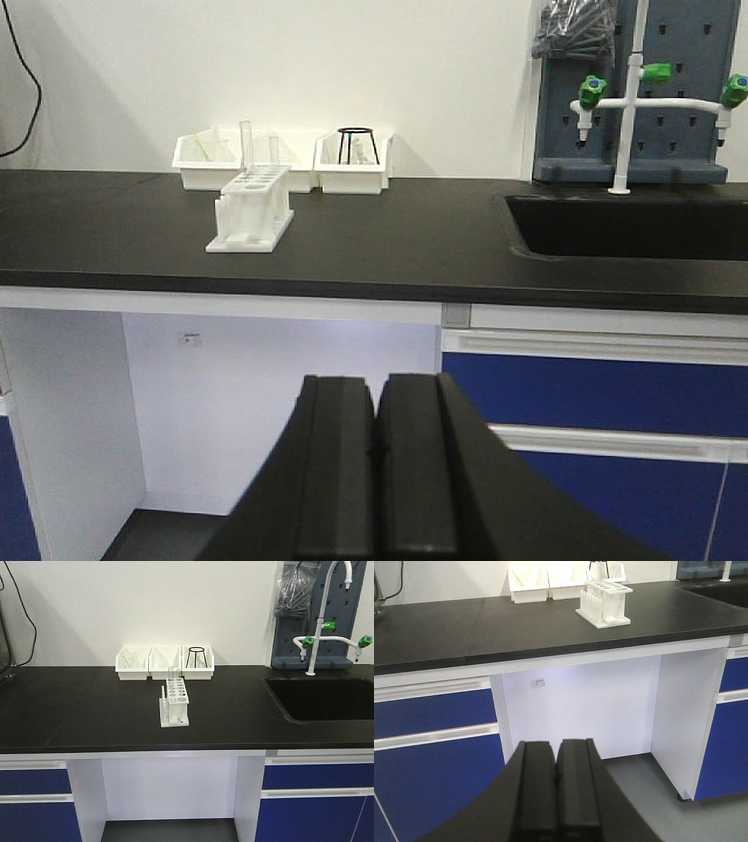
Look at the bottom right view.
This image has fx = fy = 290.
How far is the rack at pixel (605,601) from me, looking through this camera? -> ~0.825 m
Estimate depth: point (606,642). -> ~0.735 m
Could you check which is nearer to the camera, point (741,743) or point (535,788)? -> point (535,788)
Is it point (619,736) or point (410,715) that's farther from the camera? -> point (619,736)
